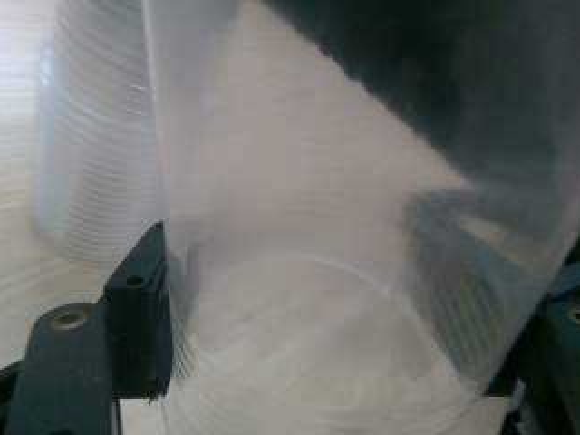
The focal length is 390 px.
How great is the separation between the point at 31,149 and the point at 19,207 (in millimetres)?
45

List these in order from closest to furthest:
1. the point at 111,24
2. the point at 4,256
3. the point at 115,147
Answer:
the point at 111,24, the point at 115,147, the point at 4,256

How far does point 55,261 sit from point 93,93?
96 millimetres

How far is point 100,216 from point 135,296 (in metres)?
0.12

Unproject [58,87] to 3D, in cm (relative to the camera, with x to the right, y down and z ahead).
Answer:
(-8.6, -4.8, 13.9)

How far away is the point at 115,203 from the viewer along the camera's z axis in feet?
0.56

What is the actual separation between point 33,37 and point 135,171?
0.720 feet

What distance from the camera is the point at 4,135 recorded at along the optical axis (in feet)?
0.72

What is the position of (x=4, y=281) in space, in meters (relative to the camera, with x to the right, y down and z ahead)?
(-0.130, 0.029, 0.170)

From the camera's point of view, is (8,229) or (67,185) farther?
(8,229)

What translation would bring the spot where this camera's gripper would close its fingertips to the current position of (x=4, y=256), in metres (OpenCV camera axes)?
(-0.137, 0.011, 0.063)

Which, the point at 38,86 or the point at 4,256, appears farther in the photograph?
the point at 38,86

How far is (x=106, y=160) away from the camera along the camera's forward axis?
153 millimetres

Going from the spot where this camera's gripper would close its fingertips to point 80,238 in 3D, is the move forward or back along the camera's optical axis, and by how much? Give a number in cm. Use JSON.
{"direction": "forward", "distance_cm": 6.9}

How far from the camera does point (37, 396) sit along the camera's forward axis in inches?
1.96

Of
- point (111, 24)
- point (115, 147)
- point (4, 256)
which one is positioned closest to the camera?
point (111, 24)

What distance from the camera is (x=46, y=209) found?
178 mm

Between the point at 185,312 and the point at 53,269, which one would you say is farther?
the point at 53,269

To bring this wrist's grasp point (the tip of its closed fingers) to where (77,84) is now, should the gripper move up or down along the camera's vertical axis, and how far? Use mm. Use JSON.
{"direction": "up", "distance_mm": 55}

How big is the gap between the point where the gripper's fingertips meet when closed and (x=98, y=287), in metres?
0.13

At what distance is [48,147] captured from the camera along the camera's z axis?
0.514ft

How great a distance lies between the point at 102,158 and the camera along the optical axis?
15.3 centimetres

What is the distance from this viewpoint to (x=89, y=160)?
0.505ft

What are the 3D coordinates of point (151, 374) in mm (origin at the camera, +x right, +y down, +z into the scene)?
(-26, 29, 72)

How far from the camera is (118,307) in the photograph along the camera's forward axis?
6.9 centimetres
